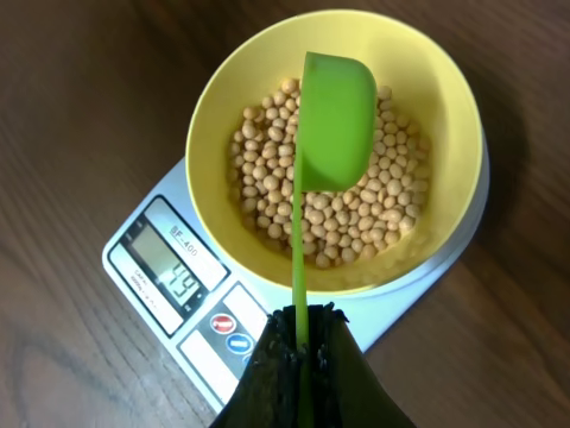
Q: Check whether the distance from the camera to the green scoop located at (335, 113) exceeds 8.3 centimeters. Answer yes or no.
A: yes
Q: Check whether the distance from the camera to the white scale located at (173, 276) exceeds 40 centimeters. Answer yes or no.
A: no
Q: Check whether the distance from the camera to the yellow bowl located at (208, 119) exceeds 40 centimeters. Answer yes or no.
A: no
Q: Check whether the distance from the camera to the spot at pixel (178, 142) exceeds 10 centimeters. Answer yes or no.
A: yes
